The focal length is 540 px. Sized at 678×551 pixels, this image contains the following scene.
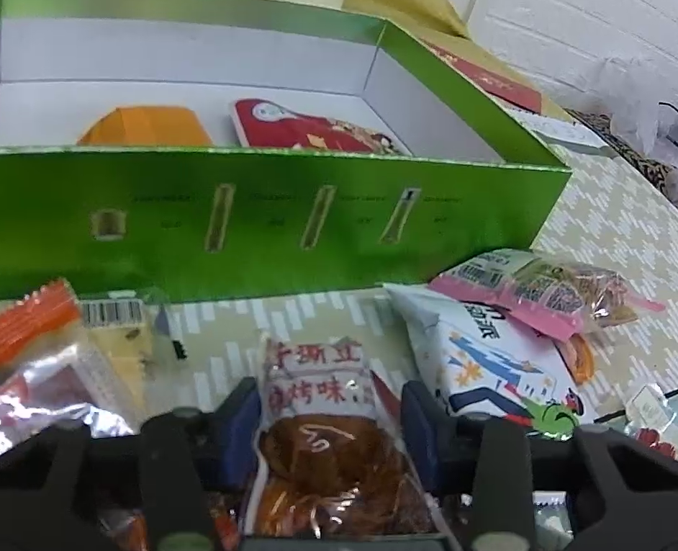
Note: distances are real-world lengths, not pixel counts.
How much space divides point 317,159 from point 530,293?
0.338ft

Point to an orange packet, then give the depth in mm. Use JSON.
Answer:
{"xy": [146, 127], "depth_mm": 227}

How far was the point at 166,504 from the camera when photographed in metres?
0.07

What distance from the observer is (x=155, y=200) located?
0.527 ft

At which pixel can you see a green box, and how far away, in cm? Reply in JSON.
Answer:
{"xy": [229, 228], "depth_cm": 18.1}

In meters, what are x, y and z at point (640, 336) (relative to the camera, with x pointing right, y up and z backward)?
(0.174, -0.036, -0.274)

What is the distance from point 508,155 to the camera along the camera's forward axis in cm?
27.1

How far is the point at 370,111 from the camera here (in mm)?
384

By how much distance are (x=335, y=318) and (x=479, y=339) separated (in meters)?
0.06

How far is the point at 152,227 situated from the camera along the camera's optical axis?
16.8 cm

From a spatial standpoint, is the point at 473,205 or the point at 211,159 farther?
the point at 473,205

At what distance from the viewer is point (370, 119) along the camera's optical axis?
37.2cm

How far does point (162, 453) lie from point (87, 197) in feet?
0.32

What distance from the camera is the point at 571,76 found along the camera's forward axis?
925 millimetres

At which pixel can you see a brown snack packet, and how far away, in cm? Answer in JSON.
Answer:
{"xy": [330, 459], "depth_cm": 12.3}

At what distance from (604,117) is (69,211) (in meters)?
1.01

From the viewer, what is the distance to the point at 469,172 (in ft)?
0.67

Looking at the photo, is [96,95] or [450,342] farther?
[96,95]

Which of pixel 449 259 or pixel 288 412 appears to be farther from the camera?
pixel 449 259

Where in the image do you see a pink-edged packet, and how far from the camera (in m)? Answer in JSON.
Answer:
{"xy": [538, 286], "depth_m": 0.210}

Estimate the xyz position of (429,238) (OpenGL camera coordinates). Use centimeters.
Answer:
(3.8, 1.6, -22.6)

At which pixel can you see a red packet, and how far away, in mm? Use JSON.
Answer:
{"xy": [315, 131], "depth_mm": 288}

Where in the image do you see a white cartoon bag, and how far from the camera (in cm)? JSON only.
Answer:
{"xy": [495, 365], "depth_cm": 18.6}
